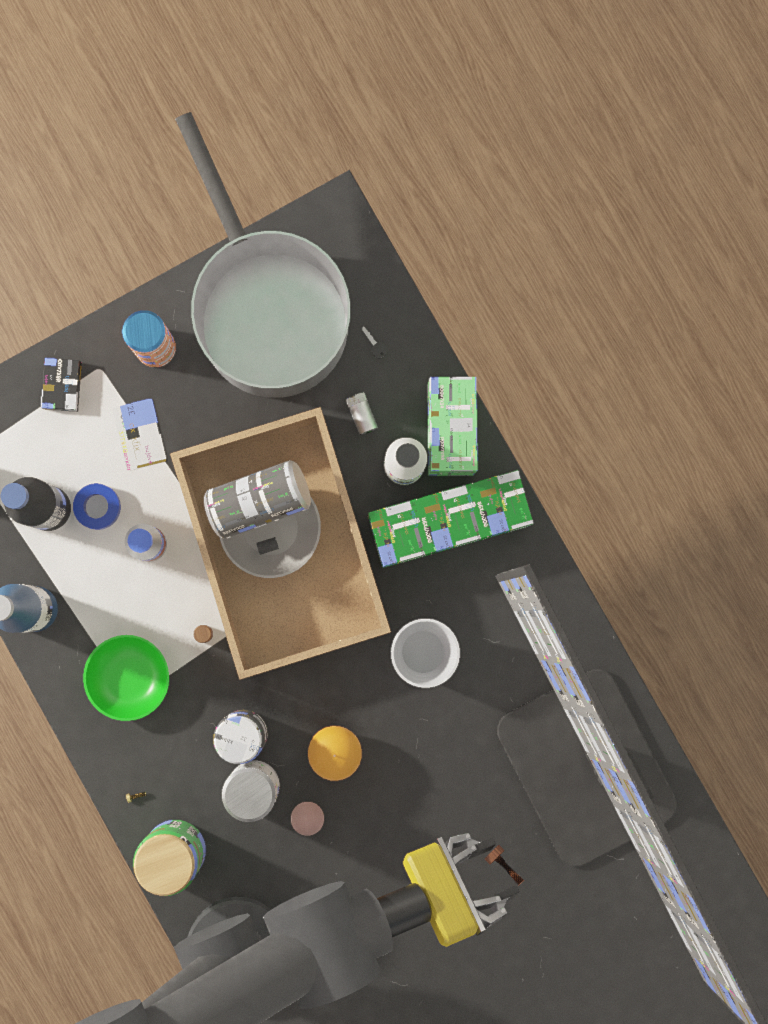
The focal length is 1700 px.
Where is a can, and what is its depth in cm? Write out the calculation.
Location: (149, 338)
Edge pixels: (133, 351), (165, 326)
Size in pixels = sqrt((165 - 133)**2 + (351 - 326)**2) = 41 px
Actual size ~ 5.1 cm
Depth = focal length * actual size / size in pixels = 1700 * 5.1 / 41 = 211.5 cm
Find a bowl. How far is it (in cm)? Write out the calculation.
Location: (126, 677)
Edge pixels: (83, 678), (168, 678)
Size in pixels = 168 - 83 = 85 px
Actual size ~ 10.9 cm
Depth = focal length * actual size / size in pixels = 1700 * 10.9 / 85 = 218.0 cm
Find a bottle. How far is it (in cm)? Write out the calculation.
Location: (145, 542)
Edge pixels: (146, 524), (146, 560)
Size in pixels = 560 - 524 = 36 px
Actual size ~ 4.6 cm
Depth = focal length * actual size / size in pixels = 1700 * 4.6 / 36 = 217.2 cm
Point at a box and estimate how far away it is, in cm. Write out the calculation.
Location: (452, 426)
Edge pixels: (453, 377), (453, 475)
Size in pixels = 475 - 377 = 98 px
Actual size ~ 12.6 cm
Depth = focal length * actual size / size in pixels = 1700 * 12.6 / 98 = 218.6 cm
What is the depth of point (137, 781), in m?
2.215
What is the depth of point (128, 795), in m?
2.203
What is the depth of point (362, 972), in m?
1.865
